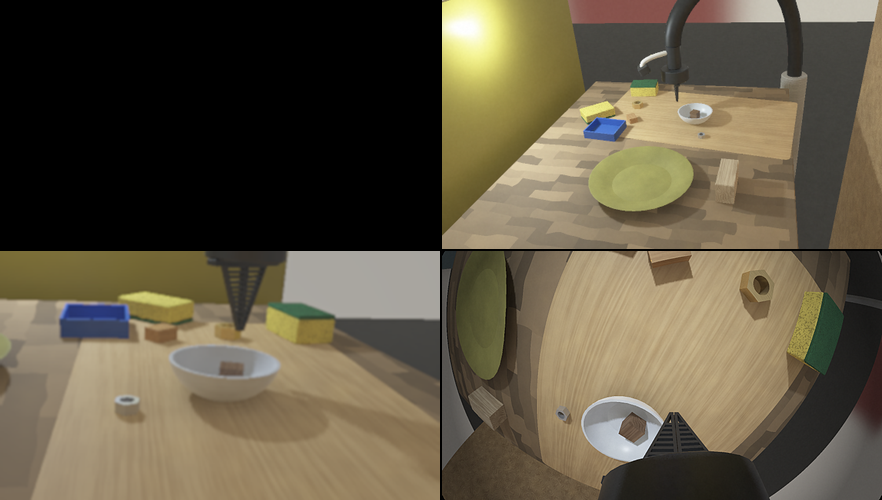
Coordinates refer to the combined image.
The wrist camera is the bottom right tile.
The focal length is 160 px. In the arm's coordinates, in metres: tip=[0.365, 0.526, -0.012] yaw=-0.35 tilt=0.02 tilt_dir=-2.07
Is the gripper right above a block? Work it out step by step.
Block: pixel (633, 427)
Where the gripper would land: (671, 389)
Offset right in the image ≈ -0.044 m
Offset up in the image ≈ -0.035 m
Image right, in the arm's axes = (cos(yaw), sin(yaw)) = (cos(-0.35), sin(-0.35)) = (0.939, -0.343)
Image up, in the arm's axes = (-sin(yaw), cos(yaw)) = (0.343, 0.939)
Move = offset right × image right + offset up × image up = -0.044 × (0.939, -0.343) + (-0.035) × (0.343, 0.939) = (-0.053, -0.018) m
New position = tip + move = (0.365, 0.526) + (-0.053, -0.018) = (0.312, 0.508) m
Distance to move = √((-0.053)² + (-0.018)²) = 0.056 m
Lined up (within 0.02 m)? 0.056 ≥ 0.02, so no
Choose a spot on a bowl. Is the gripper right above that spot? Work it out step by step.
Bowl: pixel (609, 423)
Where the gripper would land: (671, 389)
Offset right in the image ≈ -0.082 m
Offset up in the image ≈ -0.051 m
Image right, in the arm's axes = (cos(yaw), sin(yaw)) = (cos(-0.35), sin(-0.35)) = (0.939, -0.343)
Image up, in the arm's axes = (-sin(yaw), cos(yaw)) = (0.343, 0.939)
Move = offset right × image right + offset up × image up = -0.082 × (0.939, -0.343) + (-0.051) × (0.343, 0.939) = (-0.094, -0.020) m
New position = tip + move = (0.365, 0.526) + (-0.094, -0.020) = (0.271, 0.506) m
Distance to move = √((-0.094)² + (-0.020)²) = 0.096 m
Lined up (within 0.02 m)? 0.096 ≥ 0.02, so no
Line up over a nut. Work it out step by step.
Nut: pixel (564, 411)
Where the gripper would land: (671, 389)
Offset right in the image ≈ -0.149 m
Offset up in the image ≈ -0.033 m
Image right, in the arm's axes = (cos(yaw), sin(yaw)) = (cos(-0.35), sin(-0.35)) = (0.939, -0.343)
Image up, in the arm's axes = (-sin(yaw), cos(yaw)) = (0.343, 0.939)
Move = offset right × image right + offset up × image up = -0.149 × (0.939, -0.343) + (-0.033) × (0.343, 0.939) = (-0.151, 0.020) m
New position = tip + move = (0.365, 0.526) + (-0.151, 0.020) = (0.214, 0.546) m
Distance to move = √((-0.151)² + 0.020²) = 0.152 m
Lined up to begin with (within 0.02 m)? 0.152 ≥ 0.02, so no
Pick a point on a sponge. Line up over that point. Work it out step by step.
Sponge: pixel (816, 331)
Where the gripper would land: (671, 389)
Offset right in the image ≈ 0.159 m
Offset up in the image ≈ 0.088 m
Image right, in the arm's axes = (cos(yaw), sin(yaw)) = (cos(-0.35), sin(-0.35)) = (0.939, -0.343)
Image up, in the arm's axes = (-sin(yaw), cos(yaw)) = (0.343, 0.939)
Move = offset right × image right + offset up × image up = 0.159 × (0.939, -0.343) + 0.088 × (0.343, 0.939) = (0.179, 0.028) m
New position = tip + move = (0.365, 0.526) + (0.179, 0.028) = (0.544, 0.554) m
Distance to move = √(0.179² + 0.028²) = 0.181 m
Lined up to begin with (within 0.02 m)? 0.181 ≥ 0.02, so no
